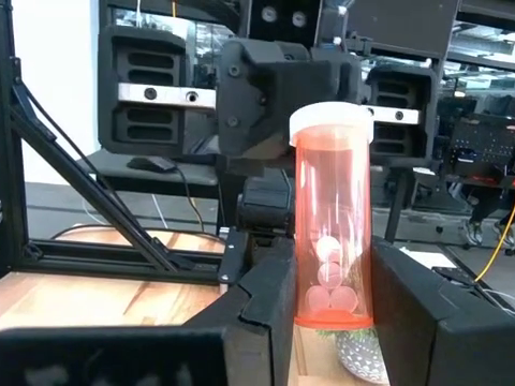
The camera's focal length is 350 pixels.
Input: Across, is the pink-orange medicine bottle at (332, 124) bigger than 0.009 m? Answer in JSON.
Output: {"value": true}
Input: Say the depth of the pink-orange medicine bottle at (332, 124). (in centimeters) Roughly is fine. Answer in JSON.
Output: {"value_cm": 10}
